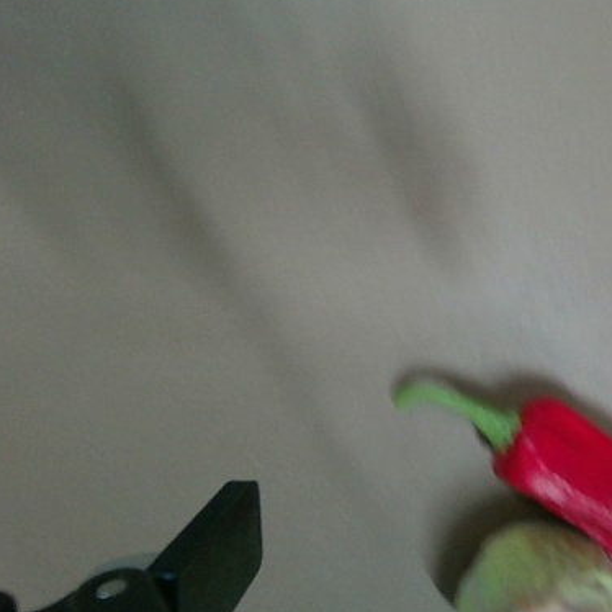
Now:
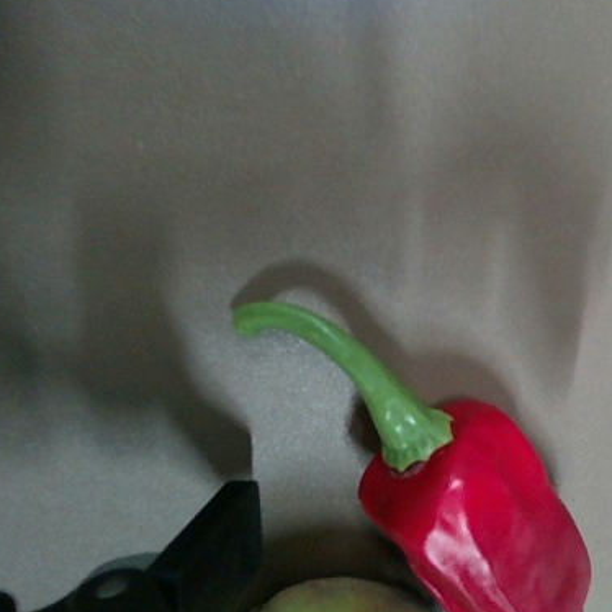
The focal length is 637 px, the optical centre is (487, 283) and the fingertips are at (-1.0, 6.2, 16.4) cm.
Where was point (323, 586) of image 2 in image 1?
[507, 535]
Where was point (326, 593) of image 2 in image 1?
[509, 537]
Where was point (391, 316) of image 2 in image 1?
[473, 372]
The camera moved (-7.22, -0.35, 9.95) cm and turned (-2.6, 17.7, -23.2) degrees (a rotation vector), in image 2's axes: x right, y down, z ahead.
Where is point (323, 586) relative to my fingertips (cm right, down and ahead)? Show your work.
Match in image 1: (507, 535)
Lens distortion: small
Corrected for the turn = (507, 535) rotated by (2.6, -17.7, 23.2) degrees = (210, 464)
Shift in y = 464 - 586 = -122 px
Pixels from centre = 464 - 283 = 181 px
Depth = (focal length × move down - pixels from centre × move ahead) / shift = (637 × (-0.35) - 181 × 9.95) / (-122) = (-222.95 - 1800.95) / (-122) = -2023.9 / (-122) = 16.6 cm
Right of the camera = (x - centre x) × depth / focal length = (323 - 487) × 16.6 / 637 = -4.3 cm
Down from the camera = (y - centre y) × depth / focal length = (586 - 283) × 16.6 / 637 = 7.9 cm
Offset = (right, down, depth) - fingertips = (-4.3, 7.9, 16.6) - (-1.0, 6.2, 16.4) = (-3.3, 1.7, 0.2) cm
Between the fingers? maybe
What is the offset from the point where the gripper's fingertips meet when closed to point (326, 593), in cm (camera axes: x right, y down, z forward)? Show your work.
Match in image 1: (509, 537)
Lens distortion: small
Corrected for the turn = (509, 537) rotated by (2.6, -17.7, 23.2) degrees = (211, 466)
Shift in y = 466 - 593 = -127 px
Pixels from centre = 466 - 283 = 183 px
Depth = (focal length × move down - pixels from centre × move ahead) / shift = (637 × (-0.35) - 183 × 9.95) / (-127) = (-222.95 - 1820.85) / (-127) = -2043.8 / (-127) = 16.1 cm
Right of the camera = (x - centre x) × depth / focal length = (326 - 487) × 16.1 / 637 = -4.1 cm
Down from the camera = (y - centre y) × depth / focal length = (593 - 283) × 16.1 / 637 = 7.8 cm
Offset = (right, down, depth) - fingertips = (-4.1, 7.8, 16.1) - (-1.0, 6.2, 16.4) = (-3.1, 1.6, -0.3) cm
Between the fingers? maybe
